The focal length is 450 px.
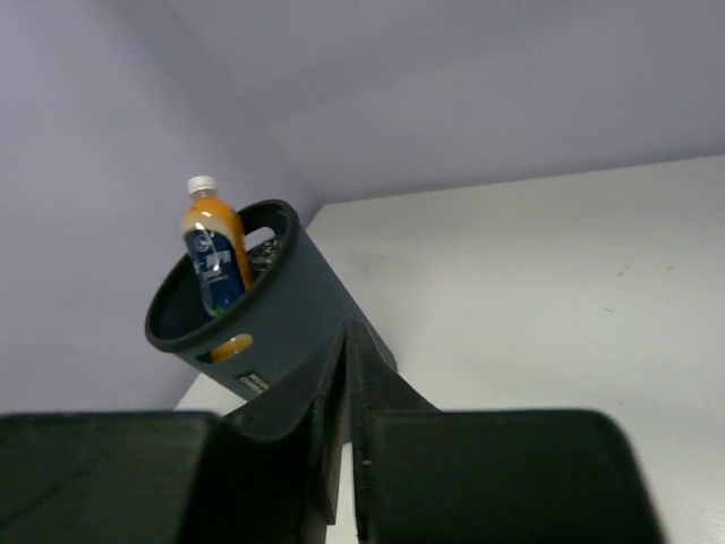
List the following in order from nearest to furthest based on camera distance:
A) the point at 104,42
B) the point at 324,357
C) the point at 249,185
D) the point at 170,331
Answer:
the point at 324,357 < the point at 170,331 < the point at 104,42 < the point at 249,185

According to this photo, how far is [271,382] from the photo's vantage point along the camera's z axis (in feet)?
1.445

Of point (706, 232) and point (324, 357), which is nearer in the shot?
point (324, 357)

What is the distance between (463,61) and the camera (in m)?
0.601

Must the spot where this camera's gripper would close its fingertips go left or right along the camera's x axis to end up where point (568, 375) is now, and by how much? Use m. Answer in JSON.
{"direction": "right", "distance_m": 0.209}

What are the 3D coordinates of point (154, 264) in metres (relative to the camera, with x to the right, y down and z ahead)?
(-0.370, -0.019, 0.784)

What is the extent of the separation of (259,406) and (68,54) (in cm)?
81.9

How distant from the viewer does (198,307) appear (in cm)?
51.3

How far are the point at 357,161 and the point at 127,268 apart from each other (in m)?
0.453

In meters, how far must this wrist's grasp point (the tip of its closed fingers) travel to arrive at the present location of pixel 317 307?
0.290

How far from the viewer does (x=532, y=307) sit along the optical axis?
1.722 feet

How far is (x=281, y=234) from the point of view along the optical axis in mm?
517

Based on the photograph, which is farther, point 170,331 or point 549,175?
point 549,175

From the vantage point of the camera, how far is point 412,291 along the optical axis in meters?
0.657

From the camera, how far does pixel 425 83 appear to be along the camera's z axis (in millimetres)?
657

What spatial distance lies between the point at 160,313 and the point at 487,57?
1.672ft

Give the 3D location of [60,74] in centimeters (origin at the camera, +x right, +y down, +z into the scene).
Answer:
(-46.1, -30.5, 67.1)

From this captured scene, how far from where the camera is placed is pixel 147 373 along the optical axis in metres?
0.786

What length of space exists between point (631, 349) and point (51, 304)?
0.780 m

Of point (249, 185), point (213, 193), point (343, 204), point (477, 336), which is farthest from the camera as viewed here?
point (343, 204)

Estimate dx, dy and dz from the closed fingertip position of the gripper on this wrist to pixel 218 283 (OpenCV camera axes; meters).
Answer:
(-0.145, -0.010, 0.310)

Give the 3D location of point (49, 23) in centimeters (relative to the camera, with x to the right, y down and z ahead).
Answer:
(-46.8, -37.4, 65.7)

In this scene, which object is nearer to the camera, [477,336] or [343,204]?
[477,336]

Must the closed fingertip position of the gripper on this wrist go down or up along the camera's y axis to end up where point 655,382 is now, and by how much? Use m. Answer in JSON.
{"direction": "down", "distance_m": 0.077}

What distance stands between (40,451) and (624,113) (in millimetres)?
656

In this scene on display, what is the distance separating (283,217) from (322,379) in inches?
15.98

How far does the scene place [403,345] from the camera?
59.4 centimetres
